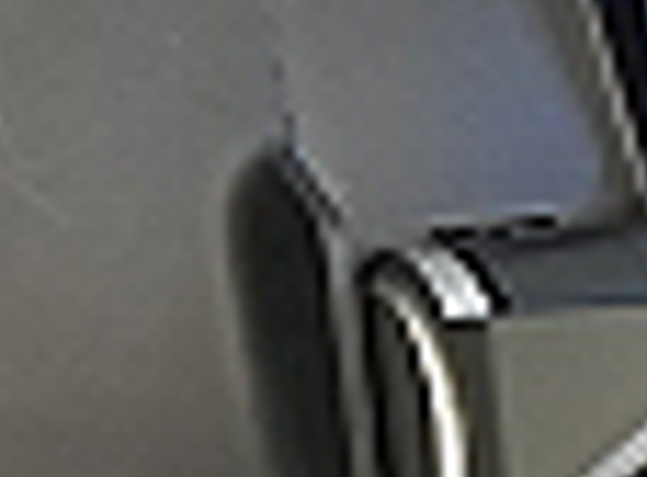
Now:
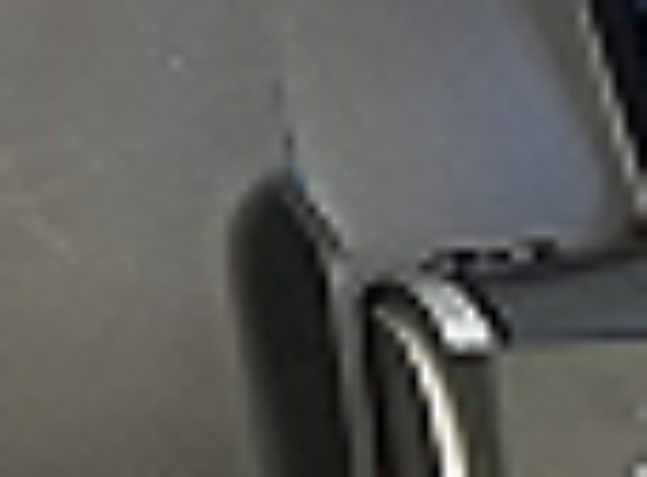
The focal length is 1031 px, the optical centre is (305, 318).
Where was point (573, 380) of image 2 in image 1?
[572, 349]
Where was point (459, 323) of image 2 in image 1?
[458, 296]
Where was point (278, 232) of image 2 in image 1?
[278, 208]
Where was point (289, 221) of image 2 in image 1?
[290, 197]
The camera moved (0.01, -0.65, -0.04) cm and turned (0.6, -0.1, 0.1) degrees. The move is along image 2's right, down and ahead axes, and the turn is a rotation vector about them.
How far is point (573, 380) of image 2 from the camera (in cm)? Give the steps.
Match in image 1: (572, 349)
Lens distortion: small
Corrected for the turn = (572, 349) rotated by (-0.6, 0.1, -0.1) degrees = (574, 359)
Shift in y = 359 - 380 = -21 px
Pixels from centre = 359 - 318 = 41 px
Depth = (focal length × move down - pixels from centre × move ahead) / shift = (1031 × (-0.65) - 41 × (-0.04)) / (-21) = (-670.15 - (-1.64)) / (-21) = -668.51 / (-21) = 31.8 cm
